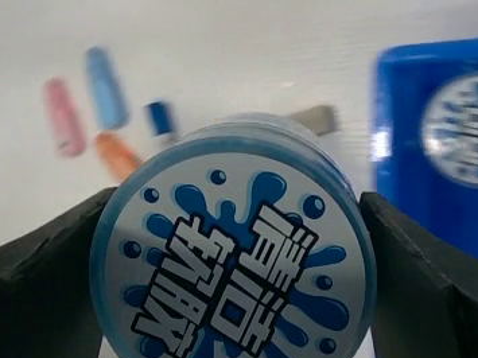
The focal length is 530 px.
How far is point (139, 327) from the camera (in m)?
0.115
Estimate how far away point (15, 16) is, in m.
0.588
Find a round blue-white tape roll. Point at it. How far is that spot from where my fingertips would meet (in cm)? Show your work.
Where the fingertips would meet: at (238, 204), depth ≈ 14.9 cm
Round blue-white tape roll: at (234, 271), depth ≈ 11.2 cm
Forward = object depth − fingertip depth = 11.2 − 14.9 = -3.7 cm
Right of the fingertips ≈ 0.1 cm
Down from the fingertips ≈ 1.0 cm
Straight-line distance = √(forward² + right² + down²) = √((-3.7)² + 0.1² + 1.0²) = 3.8 cm
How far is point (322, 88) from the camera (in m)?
0.405
